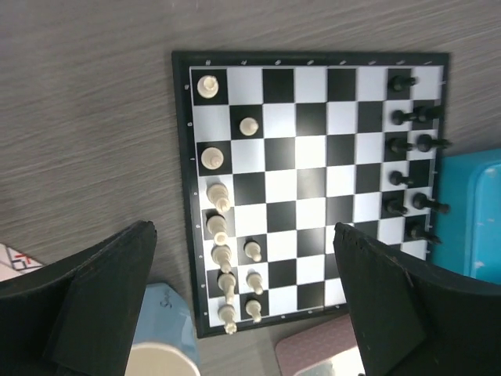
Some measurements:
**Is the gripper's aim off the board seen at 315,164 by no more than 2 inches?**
no

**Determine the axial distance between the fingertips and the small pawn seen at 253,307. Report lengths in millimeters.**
28 millimeters

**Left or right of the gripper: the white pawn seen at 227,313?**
left

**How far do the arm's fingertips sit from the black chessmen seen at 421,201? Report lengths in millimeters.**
267 millimeters

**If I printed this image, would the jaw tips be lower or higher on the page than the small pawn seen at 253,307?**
higher

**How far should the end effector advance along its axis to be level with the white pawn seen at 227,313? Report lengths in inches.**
0.8 inches

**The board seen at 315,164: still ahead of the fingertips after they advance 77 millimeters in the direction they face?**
yes

